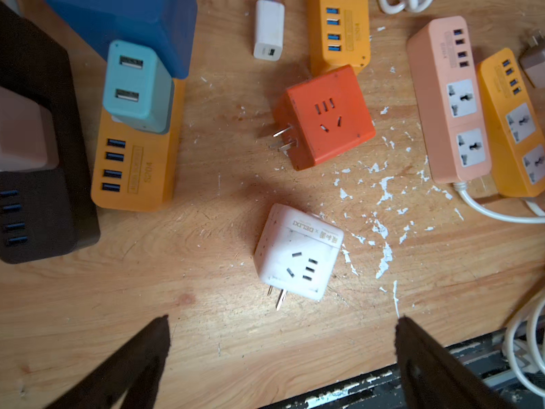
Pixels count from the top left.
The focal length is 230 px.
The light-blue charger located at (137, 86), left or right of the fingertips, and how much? 3.3 inches to the left to line up with the light-blue charger located at (137, 86).
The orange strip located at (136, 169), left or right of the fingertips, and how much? 4.3 inches to the left to line up with the orange strip located at (136, 169).
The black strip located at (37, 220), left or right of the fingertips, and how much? 6.8 inches to the left to line up with the black strip located at (37, 220).
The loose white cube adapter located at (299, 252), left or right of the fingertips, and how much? 0.6 inches to the right to line up with the loose white cube adapter located at (299, 252).
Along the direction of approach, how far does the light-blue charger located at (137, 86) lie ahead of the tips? Around 3.4 inches to go.
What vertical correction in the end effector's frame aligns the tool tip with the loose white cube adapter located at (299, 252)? The TCP, moving up or down in the gripper's frame to center on the loose white cube adapter located at (299, 252), needs to go 1.1 inches down.
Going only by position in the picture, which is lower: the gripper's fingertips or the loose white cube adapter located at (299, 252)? In the picture, the gripper's fingertips appear lower than the loose white cube adapter located at (299, 252).
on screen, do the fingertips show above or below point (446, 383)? In the picture, the fingertips are above point (446, 383).
